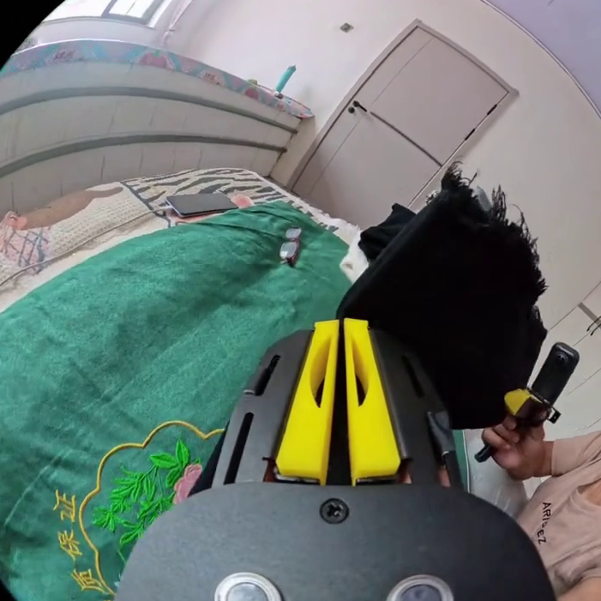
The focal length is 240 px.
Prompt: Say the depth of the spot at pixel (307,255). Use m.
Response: 0.611 metres

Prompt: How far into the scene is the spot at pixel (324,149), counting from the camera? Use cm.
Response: 197.1 centimetres

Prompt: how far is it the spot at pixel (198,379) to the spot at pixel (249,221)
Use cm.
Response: 39.4 centimetres

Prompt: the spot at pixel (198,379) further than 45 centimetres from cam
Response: no

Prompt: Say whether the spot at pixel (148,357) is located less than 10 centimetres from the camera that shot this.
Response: no

